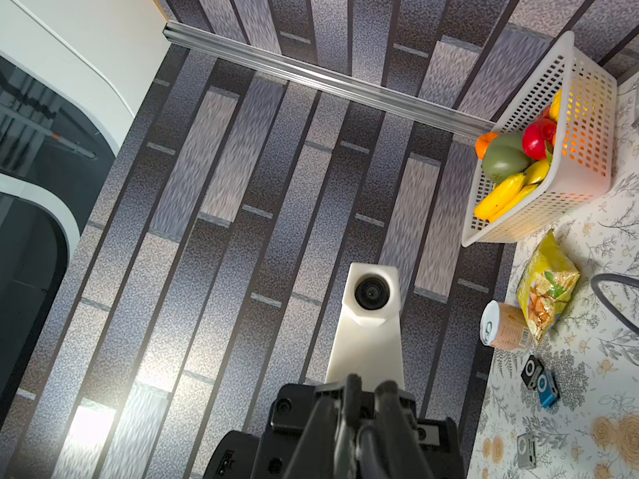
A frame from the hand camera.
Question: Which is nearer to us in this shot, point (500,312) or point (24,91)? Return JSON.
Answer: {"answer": "point (500,312)"}

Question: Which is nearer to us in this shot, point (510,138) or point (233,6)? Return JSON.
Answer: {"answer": "point (510,138)"}

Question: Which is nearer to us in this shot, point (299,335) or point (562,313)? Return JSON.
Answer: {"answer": "point (562,313)"}

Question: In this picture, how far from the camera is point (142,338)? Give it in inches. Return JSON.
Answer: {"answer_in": 31.5}

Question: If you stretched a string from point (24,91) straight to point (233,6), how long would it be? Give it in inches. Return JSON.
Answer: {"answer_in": 77.2}

